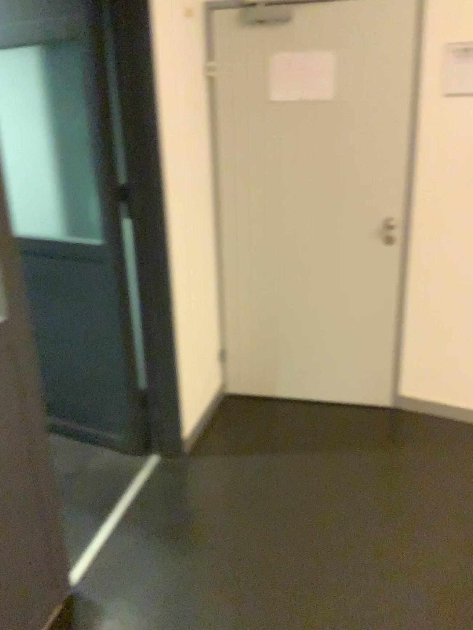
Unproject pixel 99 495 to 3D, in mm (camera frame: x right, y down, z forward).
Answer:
(-591, 780, 2546)

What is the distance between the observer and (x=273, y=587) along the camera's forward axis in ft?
6.67

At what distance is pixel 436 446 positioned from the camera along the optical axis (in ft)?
9.22

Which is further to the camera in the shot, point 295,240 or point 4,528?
point 295,240

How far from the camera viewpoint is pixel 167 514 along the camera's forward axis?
2.41 metres

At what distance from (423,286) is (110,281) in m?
1.52

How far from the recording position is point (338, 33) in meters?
2.67

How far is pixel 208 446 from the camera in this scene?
2904 millimetres

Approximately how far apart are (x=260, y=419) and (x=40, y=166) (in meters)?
1.68

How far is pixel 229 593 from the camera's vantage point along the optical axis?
202cm

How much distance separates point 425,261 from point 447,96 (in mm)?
757

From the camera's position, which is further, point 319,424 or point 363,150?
point 319,424

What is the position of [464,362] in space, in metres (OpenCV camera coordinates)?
(1.13, 0.24, 2.95)

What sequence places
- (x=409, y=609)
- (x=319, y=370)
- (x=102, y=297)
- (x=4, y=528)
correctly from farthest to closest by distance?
(x=319, y=370) → (x=102, y=297) → (x=409, y=609) → (x=4, y=528)

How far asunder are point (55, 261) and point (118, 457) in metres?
0.96

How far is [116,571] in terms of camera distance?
83.7 inches

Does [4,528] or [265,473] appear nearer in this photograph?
[4,528]

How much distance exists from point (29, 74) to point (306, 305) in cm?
170

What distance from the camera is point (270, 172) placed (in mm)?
2938

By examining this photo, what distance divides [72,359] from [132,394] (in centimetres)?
34

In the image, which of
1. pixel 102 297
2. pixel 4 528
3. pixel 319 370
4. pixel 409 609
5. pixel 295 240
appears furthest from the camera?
pixel 319 370

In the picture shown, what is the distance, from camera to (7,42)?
238 cm

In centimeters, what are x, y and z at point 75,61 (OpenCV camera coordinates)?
(-62, -98, 226)
